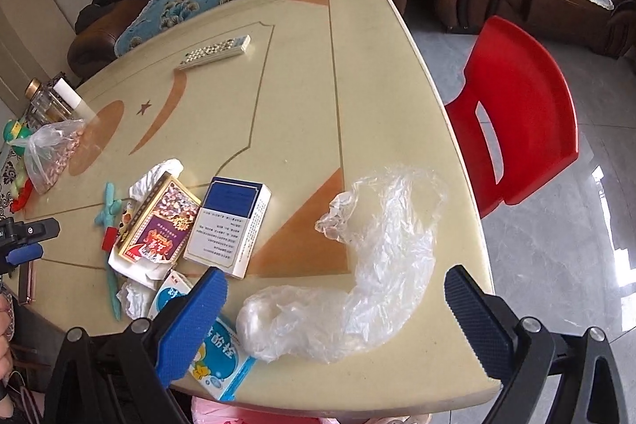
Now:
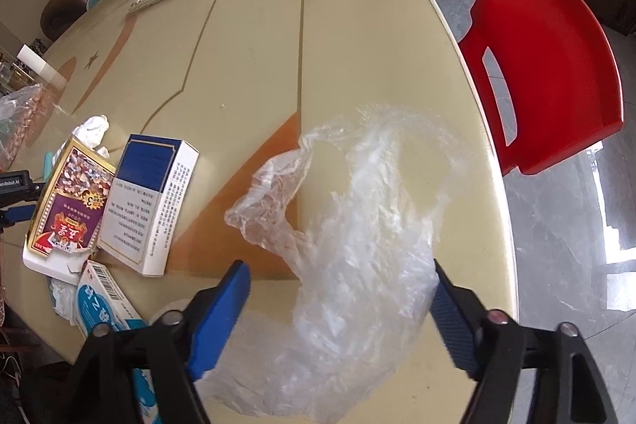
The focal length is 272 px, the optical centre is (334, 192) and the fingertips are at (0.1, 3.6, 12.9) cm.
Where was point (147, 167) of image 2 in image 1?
[234, 201]
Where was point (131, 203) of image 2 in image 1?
[221, 225]
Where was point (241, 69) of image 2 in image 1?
[295, 134]
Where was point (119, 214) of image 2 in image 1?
[208, 233]
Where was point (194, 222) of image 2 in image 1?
[269, 240]
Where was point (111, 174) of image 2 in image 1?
[197, 205]
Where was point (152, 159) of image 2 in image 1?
[237, 196]
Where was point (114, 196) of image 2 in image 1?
[201, 220]
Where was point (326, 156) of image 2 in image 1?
[367, 194]
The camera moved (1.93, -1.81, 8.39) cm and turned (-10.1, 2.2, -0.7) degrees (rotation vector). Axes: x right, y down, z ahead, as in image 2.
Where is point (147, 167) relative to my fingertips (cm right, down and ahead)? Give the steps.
In image 1: (234, 201)
Lens distortion: too large to triangulate
Estimated depth ≈ 14.0 cm
Right of the camera ≈ -11.7 cm
Down from the camera ≈ -1.6 cm
From the fingertips = (right, down, depth) - fingertips = (-11.7, -1.6, 14.0) - (0.1, 3.6, 12.9) = (-11.8, -5.2, 1.1) cm
Between the fingers? no
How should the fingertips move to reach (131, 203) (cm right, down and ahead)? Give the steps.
In image 1: (221, 225)
Lens distortion: too large to triangulate
Estimated depth ≈ 13.6 cm
Right of the camera ≈ -12.8 cm
Down from the camera ≈ 0.7 cm
From the fingertips = (right, down, depth) - fingertips = (-12.8, 0.7, 13.6) - (0.1, 3.6, 12.9) = (-12.9, -2.9, 0.7) cm
Between the fingers? no
